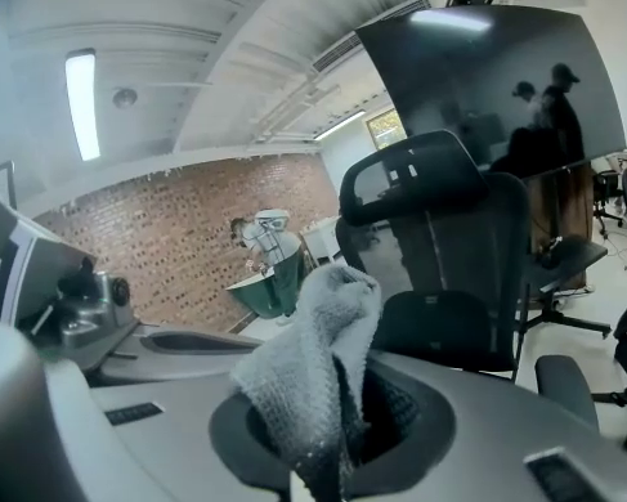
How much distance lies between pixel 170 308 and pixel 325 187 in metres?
4.11

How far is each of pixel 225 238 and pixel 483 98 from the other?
3.19m

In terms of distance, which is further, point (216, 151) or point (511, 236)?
point (216, 151)

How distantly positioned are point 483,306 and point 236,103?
10.600 ft

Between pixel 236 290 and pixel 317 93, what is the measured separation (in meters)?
3.25

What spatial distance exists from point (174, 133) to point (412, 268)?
3190 millimetres

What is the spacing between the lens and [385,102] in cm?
300.5

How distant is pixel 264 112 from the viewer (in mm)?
2726

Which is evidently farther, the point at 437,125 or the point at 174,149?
the point at 174,149

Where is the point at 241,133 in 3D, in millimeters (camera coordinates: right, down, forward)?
(-1277, -2020, 3015)

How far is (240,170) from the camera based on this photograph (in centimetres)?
332.8

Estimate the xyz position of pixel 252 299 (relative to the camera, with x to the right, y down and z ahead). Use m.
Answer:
(-0.849, 0.667, 2.638)

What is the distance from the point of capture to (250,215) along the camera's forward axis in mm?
3313

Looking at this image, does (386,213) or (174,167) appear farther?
(174,167)

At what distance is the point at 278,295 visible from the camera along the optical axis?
266.9cm

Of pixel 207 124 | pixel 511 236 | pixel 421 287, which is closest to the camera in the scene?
pixel 511 236

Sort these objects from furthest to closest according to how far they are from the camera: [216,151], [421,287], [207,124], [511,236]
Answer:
[216,151]
[207,124]
[421,287]
[511,236]

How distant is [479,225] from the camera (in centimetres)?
34.5

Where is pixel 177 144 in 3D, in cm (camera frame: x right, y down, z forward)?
(-204.8, -155.5, 241.2)

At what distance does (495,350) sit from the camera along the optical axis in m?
0.36

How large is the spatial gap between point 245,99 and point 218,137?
0.85m

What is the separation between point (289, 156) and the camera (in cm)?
418.7

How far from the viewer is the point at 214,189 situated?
2.94 meters
